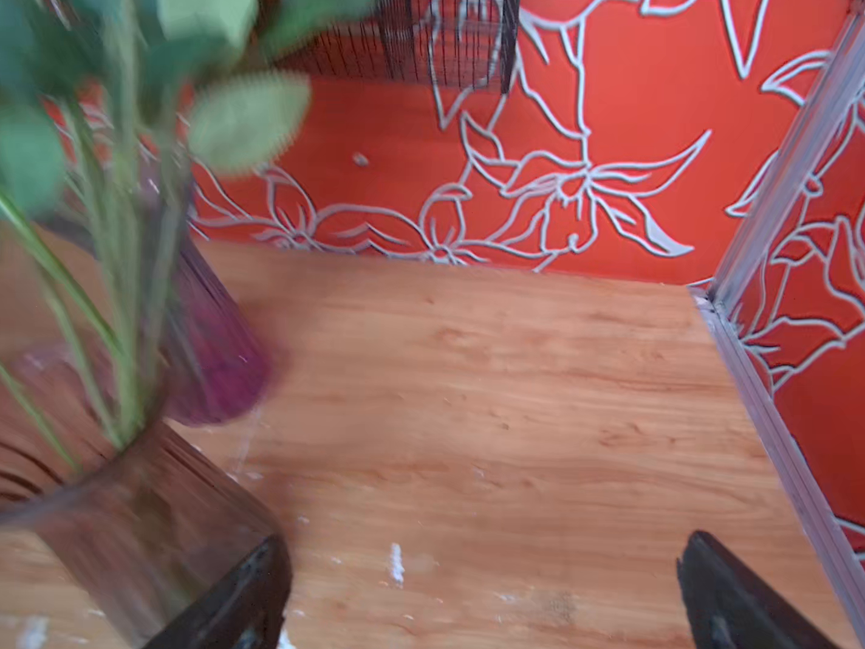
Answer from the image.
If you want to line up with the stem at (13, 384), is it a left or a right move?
left

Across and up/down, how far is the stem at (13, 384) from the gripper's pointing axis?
8.5 inches left, 0.8 inches down

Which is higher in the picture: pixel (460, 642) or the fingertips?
the fingertips

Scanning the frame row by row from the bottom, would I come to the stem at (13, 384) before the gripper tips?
no

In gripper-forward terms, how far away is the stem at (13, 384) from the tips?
3.7 inches

